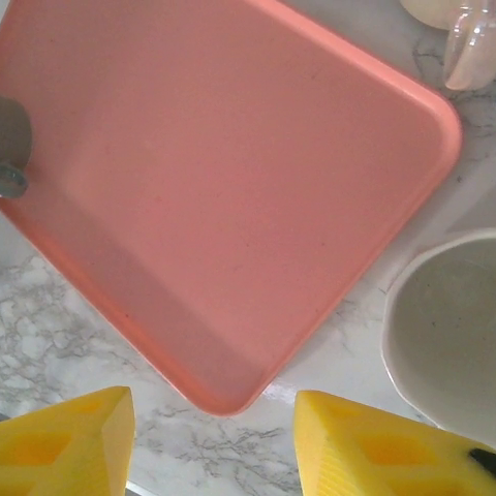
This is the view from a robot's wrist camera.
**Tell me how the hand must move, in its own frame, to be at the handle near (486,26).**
right by 0.108 m, up by 0.086 m, forward by 0.115 m

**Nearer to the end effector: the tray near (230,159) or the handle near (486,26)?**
the handle

